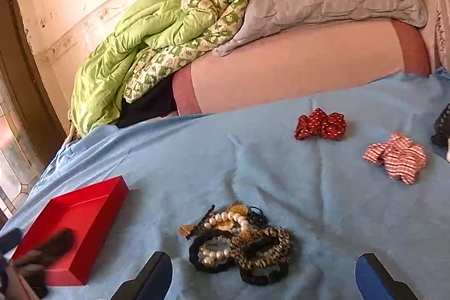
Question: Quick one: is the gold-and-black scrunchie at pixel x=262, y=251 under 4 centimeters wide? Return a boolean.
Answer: False

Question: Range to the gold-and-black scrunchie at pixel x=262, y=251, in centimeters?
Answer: The camera sees the gold-and-black scrunchie at pixel x=262, y=251 at a depth of 26.2 centimeters.

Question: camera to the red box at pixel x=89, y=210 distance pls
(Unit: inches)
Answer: From the lens, the red box at pixel x=89, y=210 is about 17.0 inches away.

